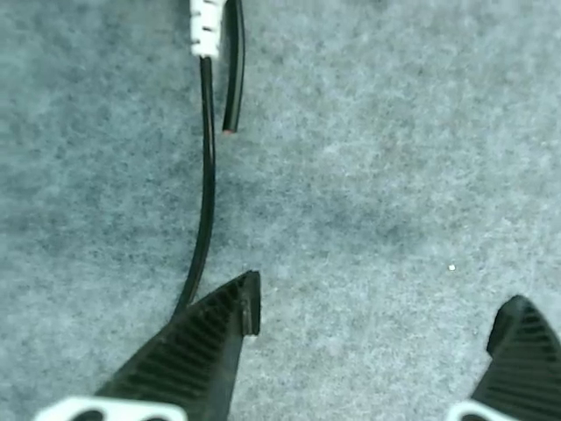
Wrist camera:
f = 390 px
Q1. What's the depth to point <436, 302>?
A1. 5.7 in

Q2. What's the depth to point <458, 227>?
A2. 5.5 in

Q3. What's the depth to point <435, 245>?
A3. 5.5 in

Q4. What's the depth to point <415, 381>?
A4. 5.8 in

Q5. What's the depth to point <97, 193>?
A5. 5.2 in

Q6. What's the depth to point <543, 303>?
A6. 5.8 in

